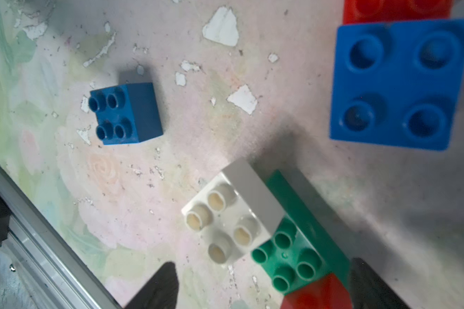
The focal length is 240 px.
Relative to the jaws, the side-to-side position of the white square studded brick at (233, 212) is 0.01 m left.
Taken left-right from the claw, the green brick at (301, 254) is located 0.02 m right.
